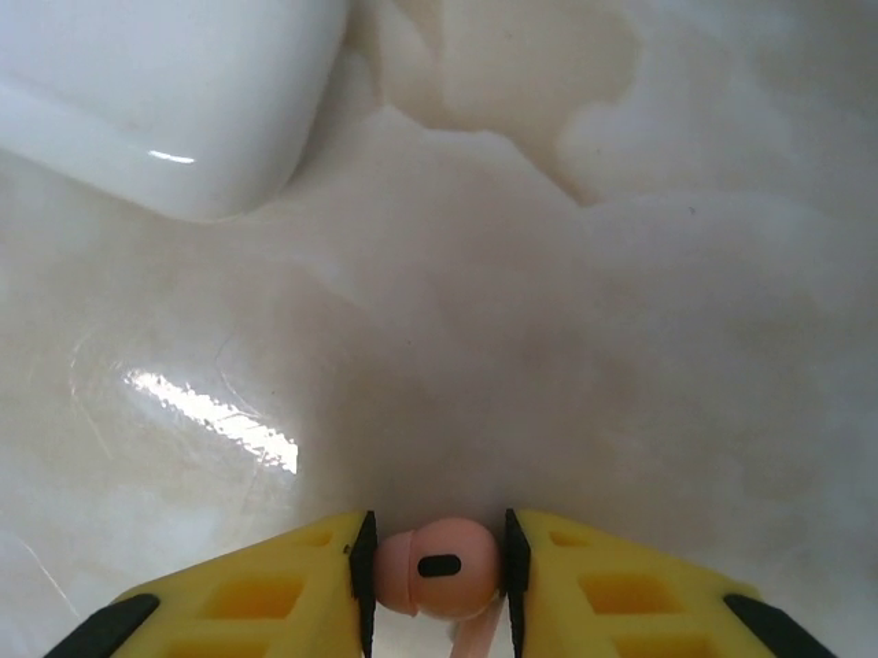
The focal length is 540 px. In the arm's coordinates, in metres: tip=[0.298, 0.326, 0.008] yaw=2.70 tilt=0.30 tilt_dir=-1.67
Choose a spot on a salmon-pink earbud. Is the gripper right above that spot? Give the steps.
Salmon-pink earbud: pixel (436, 569)
Where the gripper would land: (442, 538)
Gap right in the picture: about 0.000 m
Gap up in the picture: about 0.000 m
Picture right, in the arm's axes = (cos(yaw), sin(yaw)) = (cos(2.70), sin(2.70)) = (-0.904, 0.427)
Picture up, in the arm's axes = (-sin(yaw), cos(yaw)) = (-0.427, -0.904)
Move = gap right * picture right + gap up * picture up = 0.000 * (-0.904, 0.427) + 0.000 * (-0.427, -0.904) = (0.000, 0.000) m
Goal = tip + move = (0.298, 0.326) + (0.000, 0.000) = (0.298, 0.326) m
Distance to move = sqrt(0.000^2 + 0.000^2) = 0.000 m
Lined up (within 0.02 m)? 0.000 < 0.02, so yes
